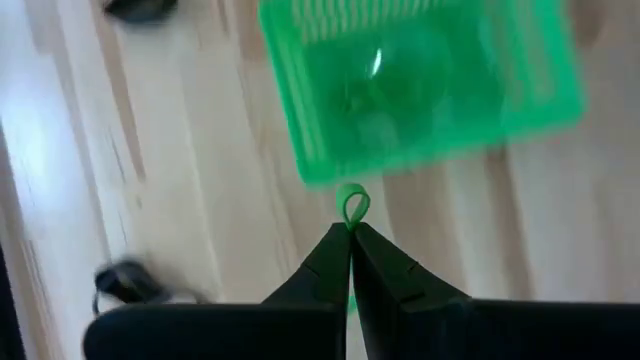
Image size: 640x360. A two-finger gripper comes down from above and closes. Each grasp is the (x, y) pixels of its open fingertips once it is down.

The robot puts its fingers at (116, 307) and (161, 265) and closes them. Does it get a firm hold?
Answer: Yes

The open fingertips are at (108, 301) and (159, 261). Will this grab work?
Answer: Yes

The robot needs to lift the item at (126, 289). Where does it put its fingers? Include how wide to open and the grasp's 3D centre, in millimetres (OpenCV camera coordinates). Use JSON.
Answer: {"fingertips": [[127, 308], [148, 258]], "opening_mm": 45, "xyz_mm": [-143, 78, 250]}

